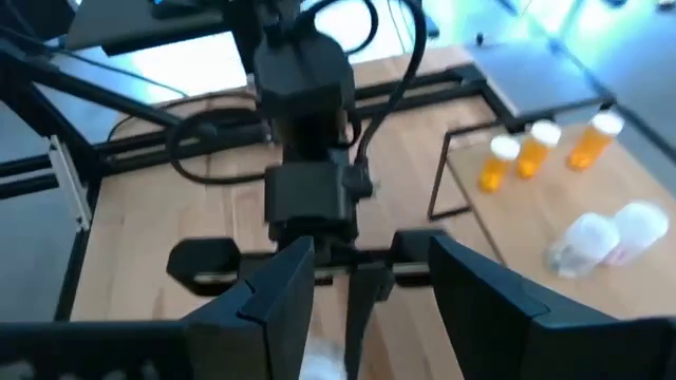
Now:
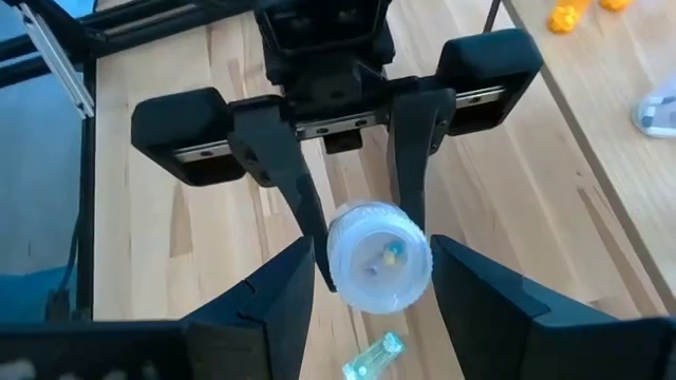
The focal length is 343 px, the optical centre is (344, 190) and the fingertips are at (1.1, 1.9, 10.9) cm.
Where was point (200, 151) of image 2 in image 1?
[211, 277]
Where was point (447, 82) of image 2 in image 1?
[393, 257]
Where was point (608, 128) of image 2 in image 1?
[528, 269]
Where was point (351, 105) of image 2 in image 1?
[324, 264]
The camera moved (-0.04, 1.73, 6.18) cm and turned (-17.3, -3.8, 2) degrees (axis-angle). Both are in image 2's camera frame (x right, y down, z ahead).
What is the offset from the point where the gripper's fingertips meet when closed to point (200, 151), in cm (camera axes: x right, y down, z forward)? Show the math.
Match in image 1: (211, 277)
Lens distortion: small
With the camera's turn undone = (211, 277) rotated by (17.3, 3.8, -2) degrees = (241, 175)
Shift in x = 241 - 200 = 41 px
Pixels from centre = 241 - 344 = -103 px
Depth = (focal length · move right - pixels from centre · move ahead) / shift = (343 · (-0.04) - (-103) · 6.18) / 41 = (-13.72 - (-636.54)) / 41 = 622.82 / 41 = 15.2 cm
Right of the camera = (x - centre x) · depth / focal length = (200 - 344) · 15.2 / 343 = -6.4 cm
Down from the camera = (y - centre y) · depth / focal length = (151 - 190) · 15.2 / 343 = -1.7 cm
Offset = (right, down, depth) - fingertips = (-6.4, -1.7, 15.2) - (1.1, 1.9, 10.9) = (-7.5, -3.6, 4.3) cm
Between the fingers? no
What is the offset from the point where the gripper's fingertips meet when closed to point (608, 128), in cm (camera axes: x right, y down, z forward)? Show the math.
Match in image 1: (528, 269)
Lens distortion: small
With the camera's turn undone = (528, 269) rotated by (17.3, 3.8, -2) degrees = (555, 158)
Shift in x = 555 - 608 = -53 px
Pixels from centre = 555 - 344 = 211 px
Depth = (focal length · move right - pixels from centre · move ahead) / shift = (343 · (-0.04) - 211 · 6.18) / (-53) = (-13.72 - 1303.98) / (-53) = -1317.7 / (-53) = 24.9 cm
Right of the camera ≈ 19.5 cm
Down from the camera ≈ -4.5 cm
Offset = (right, down, depth) - fingertips = (19.5, -4.5, 24.9) - (1.1, 1.9, 10.9) = (18.4, -6.4, 14.0) cm
Between the fingers? no
